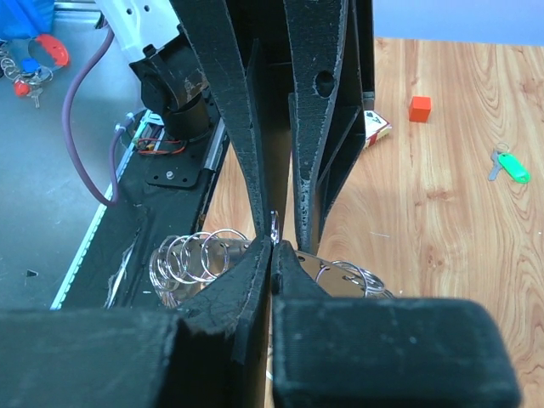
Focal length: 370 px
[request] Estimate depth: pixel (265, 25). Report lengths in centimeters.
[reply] 13.5 centimeters
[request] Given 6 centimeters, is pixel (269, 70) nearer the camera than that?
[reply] no
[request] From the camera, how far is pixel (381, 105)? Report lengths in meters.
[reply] 0.537 meters
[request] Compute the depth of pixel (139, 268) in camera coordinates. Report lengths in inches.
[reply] 16.9 inches
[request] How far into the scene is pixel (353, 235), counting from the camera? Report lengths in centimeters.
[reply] 42.9 centimeters
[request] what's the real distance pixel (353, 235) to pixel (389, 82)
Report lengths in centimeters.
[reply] 27.8 centimeters
